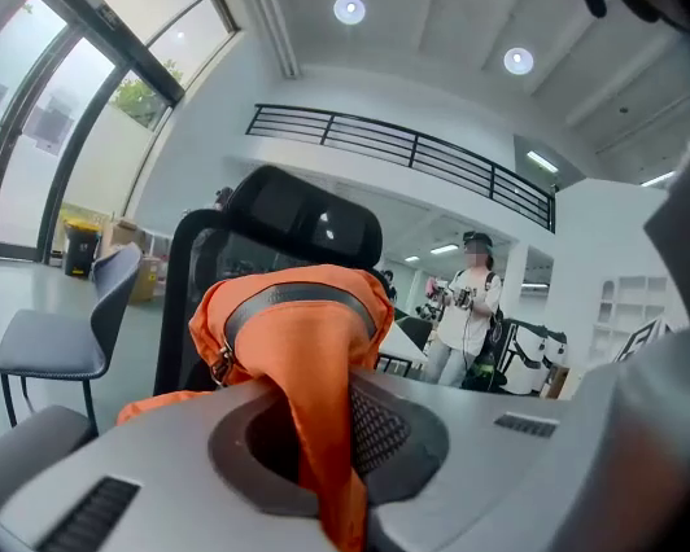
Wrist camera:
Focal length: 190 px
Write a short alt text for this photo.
Wide-angle view of a bright, high-ceilinged workspace
What's the depth to the railed mezzanine at column 405, row 150?
2.75 metres
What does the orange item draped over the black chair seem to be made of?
Fabric
Is point column 217, row 91 further away from the camera than point column 283, row 246?
yes
Let me know the depth of point column 250, row 264.
0.36 metres
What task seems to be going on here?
Handling an orange bag or cloth at a chair
Looking at this photo, what's the depth of point column 501, row 214?
2.58 metres
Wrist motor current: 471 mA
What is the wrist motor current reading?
The wrist motor current reads 471 mA.
